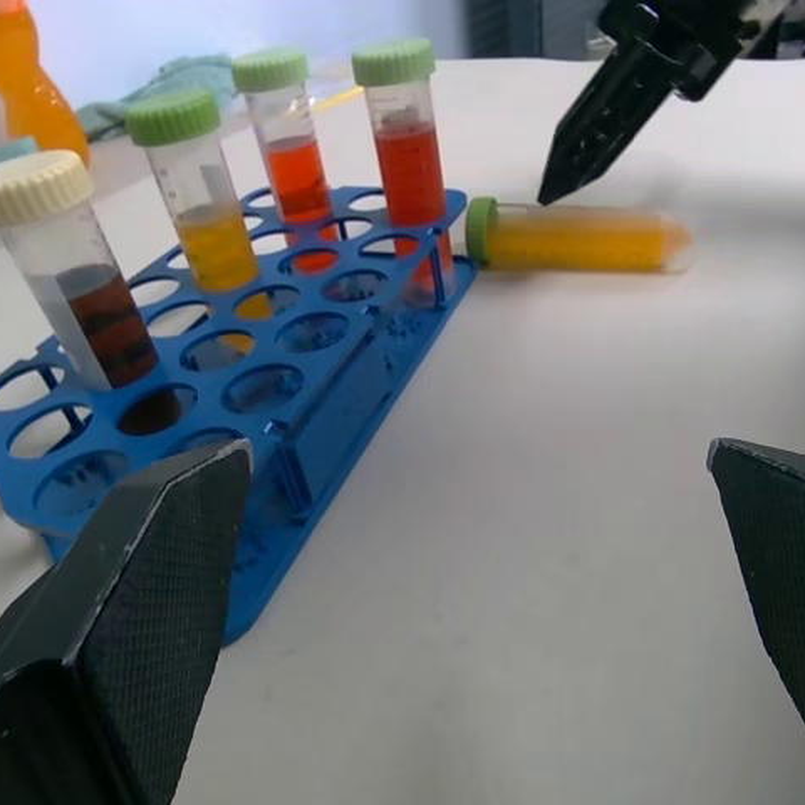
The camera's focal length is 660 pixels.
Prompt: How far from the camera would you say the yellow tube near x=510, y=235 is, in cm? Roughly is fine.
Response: 35 centimeters

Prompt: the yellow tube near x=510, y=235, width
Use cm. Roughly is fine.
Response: 3 centimeters

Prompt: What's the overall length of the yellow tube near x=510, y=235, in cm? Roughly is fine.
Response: 11 centimeters

